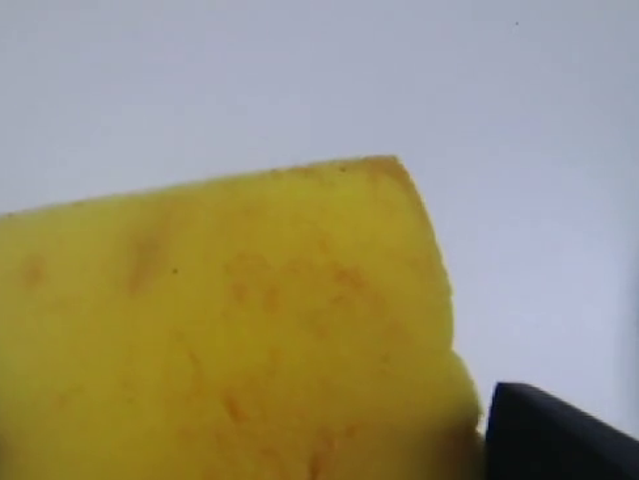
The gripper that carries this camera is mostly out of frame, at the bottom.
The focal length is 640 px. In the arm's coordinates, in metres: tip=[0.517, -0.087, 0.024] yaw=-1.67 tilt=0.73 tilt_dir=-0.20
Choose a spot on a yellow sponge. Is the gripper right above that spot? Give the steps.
Yellow sponge: at (215, 395)
Where the gripper would land: (233, 457)
Error right in the image ≈ -0.004 m
Error up in the image ≈ 0.011 m
Image right, in the arm's axes = (cos(yaw), sin(yaw)) = (cos(-1.67), sin(-1.67)) = (-0.099, -0.995)
Image up, in the arm's axes = (-sin(yaw), cos(yaw)) = (0.995, -0.099)
Move = error right * image right + error up * image up = -0.004 * (-0.099, -0.995) + 0.011 * (0.995, -0.099) = (0.011, 0.003) m
Goal = tip + move = (0.517, -0.087) + (0.011, 0.003) = (0.528, -0.084) m
Length of the move = sqrt(0.011^2 + 0.003^2) = 0.011 m
Lined up (within 0.02 m)? 0.011 < 0.02, so yes
